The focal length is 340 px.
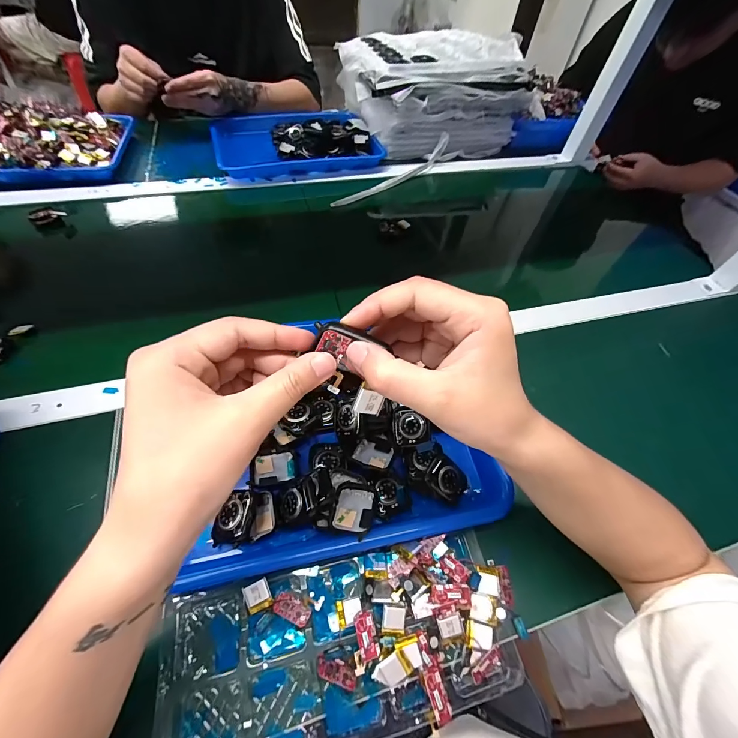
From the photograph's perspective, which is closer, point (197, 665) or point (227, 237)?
point (197, 665)

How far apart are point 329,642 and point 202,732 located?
0.326ft

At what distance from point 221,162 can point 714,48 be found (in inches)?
39.67

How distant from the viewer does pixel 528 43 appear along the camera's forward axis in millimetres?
1224

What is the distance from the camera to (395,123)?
674 millimetres

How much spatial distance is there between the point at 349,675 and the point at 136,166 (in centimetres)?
86.5

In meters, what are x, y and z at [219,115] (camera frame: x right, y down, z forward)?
(-0.310, -0.527, 0.712)

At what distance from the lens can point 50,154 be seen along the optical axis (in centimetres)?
59.2

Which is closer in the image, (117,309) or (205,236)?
(117,309)

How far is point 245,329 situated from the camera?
0.171 meters

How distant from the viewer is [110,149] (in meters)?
0.652

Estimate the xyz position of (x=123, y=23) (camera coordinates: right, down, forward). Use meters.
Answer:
(-0.552, -0.776, 0.770)

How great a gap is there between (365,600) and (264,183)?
686 millimetres

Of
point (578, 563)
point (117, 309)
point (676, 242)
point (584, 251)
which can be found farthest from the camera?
point (584, 251)

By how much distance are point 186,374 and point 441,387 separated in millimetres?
116

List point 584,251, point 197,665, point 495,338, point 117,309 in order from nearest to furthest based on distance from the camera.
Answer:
point 495,338, point 197,665, point 117,309, point 584,251

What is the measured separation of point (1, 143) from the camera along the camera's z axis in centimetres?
58.7

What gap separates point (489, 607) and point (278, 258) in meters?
1.012

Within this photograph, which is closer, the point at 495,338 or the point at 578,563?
the point at 495,338

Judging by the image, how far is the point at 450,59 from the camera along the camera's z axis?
2.136ft

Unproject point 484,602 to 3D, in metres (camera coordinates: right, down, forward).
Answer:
(0.094, 0.189, 0.277)

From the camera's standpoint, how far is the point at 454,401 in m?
0.168

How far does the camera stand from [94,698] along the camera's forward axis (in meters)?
0.175
